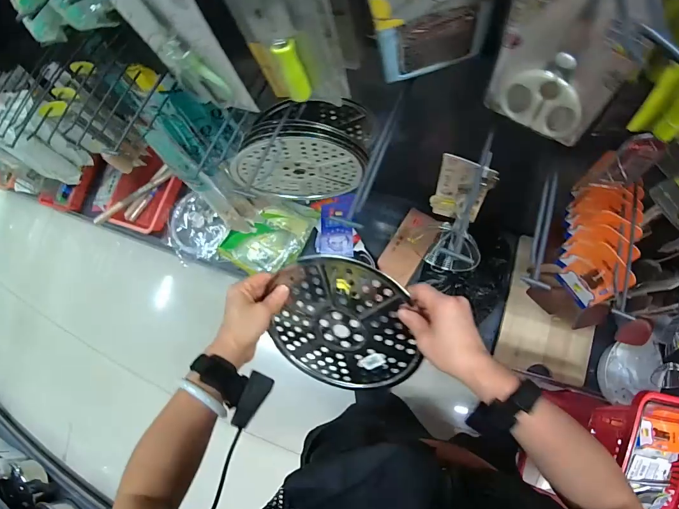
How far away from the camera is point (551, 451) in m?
0.28

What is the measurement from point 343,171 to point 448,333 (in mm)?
348

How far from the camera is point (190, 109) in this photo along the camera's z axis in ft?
1.93

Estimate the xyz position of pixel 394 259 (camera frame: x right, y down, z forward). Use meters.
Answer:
(0.156, 0.012, 1.112)

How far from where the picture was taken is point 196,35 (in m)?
0.34

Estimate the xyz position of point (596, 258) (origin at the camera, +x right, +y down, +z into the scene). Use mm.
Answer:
(358, -2, 467)

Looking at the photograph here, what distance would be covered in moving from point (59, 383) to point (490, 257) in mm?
1839

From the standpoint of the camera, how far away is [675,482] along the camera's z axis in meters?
0.56

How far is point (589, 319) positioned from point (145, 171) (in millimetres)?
1400

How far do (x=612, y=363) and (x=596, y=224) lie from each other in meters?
0.64

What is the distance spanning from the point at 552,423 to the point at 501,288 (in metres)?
0.78

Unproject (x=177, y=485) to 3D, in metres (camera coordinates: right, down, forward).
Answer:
(-0.161, 0.219, 0.310)

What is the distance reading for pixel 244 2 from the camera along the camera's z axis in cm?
29.9

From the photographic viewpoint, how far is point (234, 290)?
459mm

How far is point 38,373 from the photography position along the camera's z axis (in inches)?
53.28

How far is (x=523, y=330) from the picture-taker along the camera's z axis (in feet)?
3.27

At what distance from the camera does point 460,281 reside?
1.02m
